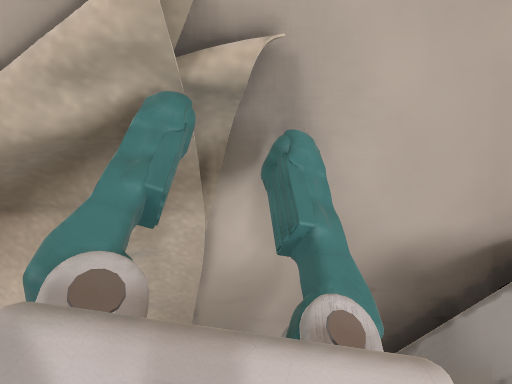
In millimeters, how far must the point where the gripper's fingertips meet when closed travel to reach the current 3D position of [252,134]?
20

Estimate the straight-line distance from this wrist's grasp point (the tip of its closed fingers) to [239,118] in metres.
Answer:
0.016

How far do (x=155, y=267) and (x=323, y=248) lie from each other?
0.135 m

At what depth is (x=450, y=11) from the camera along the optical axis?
0.107 meters

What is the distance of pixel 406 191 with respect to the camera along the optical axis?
159mm

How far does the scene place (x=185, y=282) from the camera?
0.211 metres

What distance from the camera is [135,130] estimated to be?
96mm

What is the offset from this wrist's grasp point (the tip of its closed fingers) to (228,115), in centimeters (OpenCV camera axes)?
(-0.1, -1.0, 0.7)

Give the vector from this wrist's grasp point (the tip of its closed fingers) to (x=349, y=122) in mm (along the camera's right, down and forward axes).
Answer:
(44, -9, 13)

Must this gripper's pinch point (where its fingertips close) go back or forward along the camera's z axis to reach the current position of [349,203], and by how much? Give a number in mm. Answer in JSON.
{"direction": "forward", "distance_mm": 43}

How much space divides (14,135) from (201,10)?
0.076 meters

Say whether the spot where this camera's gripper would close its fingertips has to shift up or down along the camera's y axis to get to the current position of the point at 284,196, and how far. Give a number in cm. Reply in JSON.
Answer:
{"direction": "down", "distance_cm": 1.9}

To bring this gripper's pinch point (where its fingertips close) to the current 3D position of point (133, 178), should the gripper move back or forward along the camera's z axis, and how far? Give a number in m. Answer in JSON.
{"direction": "back", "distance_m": 0.038}

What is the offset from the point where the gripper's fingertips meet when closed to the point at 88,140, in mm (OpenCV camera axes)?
(-53, -1, 8)

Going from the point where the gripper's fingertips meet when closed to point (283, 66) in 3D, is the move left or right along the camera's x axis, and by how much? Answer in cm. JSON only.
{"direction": "right", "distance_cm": 1.8}

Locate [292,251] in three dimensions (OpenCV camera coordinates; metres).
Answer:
(0.011, 0.017, 0.103)

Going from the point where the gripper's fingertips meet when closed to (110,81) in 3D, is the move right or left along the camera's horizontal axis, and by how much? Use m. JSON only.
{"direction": "left", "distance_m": 0.037}

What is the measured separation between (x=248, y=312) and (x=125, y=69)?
18.1 centimetres

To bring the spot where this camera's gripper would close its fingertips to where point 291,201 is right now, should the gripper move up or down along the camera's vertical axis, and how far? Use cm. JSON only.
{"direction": "down", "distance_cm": 2.0}

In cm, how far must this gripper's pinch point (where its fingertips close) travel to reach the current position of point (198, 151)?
2.7
